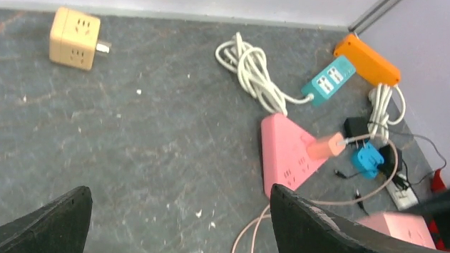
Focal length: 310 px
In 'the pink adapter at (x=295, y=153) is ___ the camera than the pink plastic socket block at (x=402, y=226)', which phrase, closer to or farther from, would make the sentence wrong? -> Closer to.
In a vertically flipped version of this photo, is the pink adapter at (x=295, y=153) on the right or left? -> Right.
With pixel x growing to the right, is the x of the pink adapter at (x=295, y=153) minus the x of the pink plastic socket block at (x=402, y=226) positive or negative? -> Negative.
